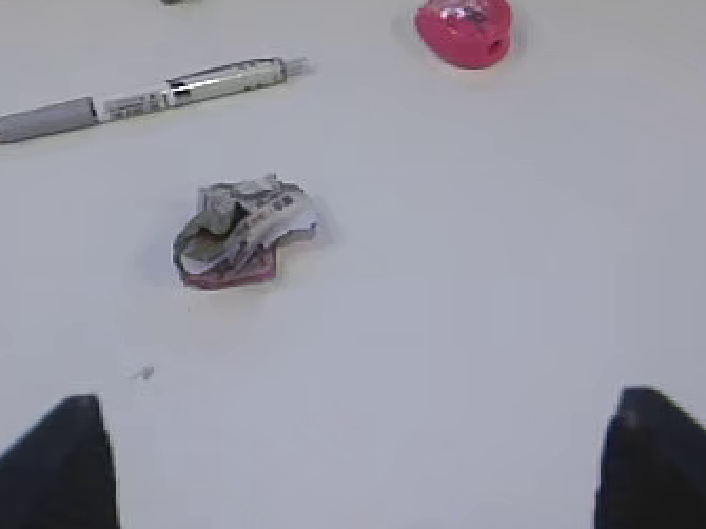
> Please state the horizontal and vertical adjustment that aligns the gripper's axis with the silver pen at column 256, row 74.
3.5 cm to the left; 6.2 cm down
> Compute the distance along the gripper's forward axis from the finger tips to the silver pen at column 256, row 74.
approximately 33.7 cm
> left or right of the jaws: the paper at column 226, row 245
left
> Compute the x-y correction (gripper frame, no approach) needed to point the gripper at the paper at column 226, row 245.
4.1 cm to the left; 9.6 cm down
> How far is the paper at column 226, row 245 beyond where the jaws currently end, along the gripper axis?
approximately 23.9 cm
